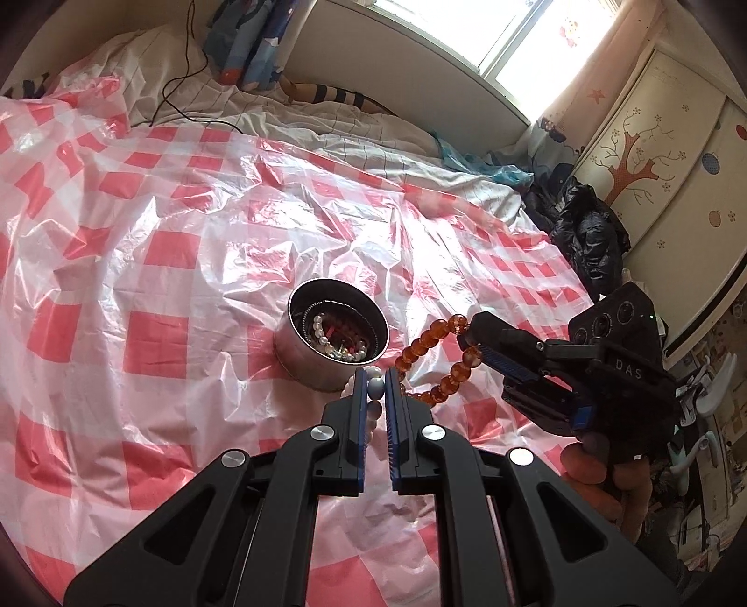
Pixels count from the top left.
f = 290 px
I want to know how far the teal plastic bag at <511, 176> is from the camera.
roughly 102.2 cm
